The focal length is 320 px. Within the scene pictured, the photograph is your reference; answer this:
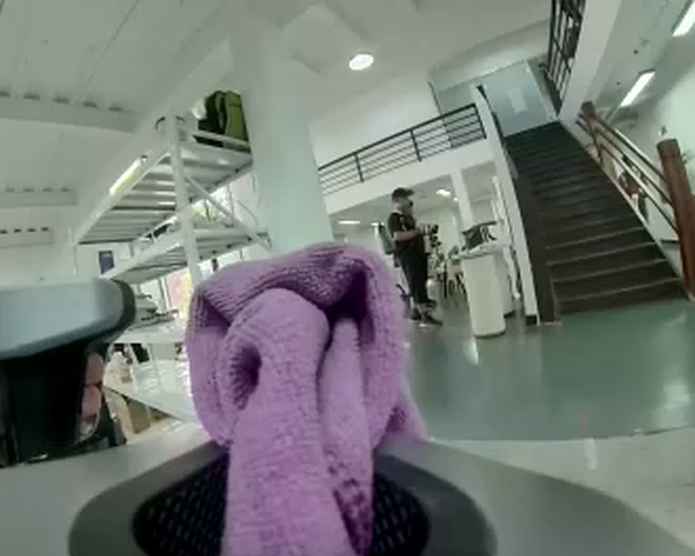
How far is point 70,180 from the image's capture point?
292.1 centimetres

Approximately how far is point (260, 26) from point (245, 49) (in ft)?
0.533

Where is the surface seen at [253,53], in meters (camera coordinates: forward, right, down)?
(1.460, -0.476, -1.227)

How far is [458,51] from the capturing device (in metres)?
6.014

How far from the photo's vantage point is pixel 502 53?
642.9 cm

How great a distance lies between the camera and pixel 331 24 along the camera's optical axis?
17.153 feet

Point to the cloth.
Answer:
(295,432)

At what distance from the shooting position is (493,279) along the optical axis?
274.2 cm

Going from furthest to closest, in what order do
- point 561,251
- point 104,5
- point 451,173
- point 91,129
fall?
point 451,173 → point 561,251 → point 91,129 → point 104,5

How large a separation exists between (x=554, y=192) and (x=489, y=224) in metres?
1.128

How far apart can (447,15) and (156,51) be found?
6927 mm

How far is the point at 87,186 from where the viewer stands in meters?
3.053

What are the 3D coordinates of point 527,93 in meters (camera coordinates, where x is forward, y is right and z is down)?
(6.747, 4.502, -4.382)

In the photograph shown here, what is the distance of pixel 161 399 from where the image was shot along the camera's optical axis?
165.8 centimetres

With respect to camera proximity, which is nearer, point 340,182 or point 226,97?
point 226,97

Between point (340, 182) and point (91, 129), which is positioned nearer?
point (91, 129)

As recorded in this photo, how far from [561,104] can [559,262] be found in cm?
423.8

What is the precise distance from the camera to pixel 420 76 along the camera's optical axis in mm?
6847
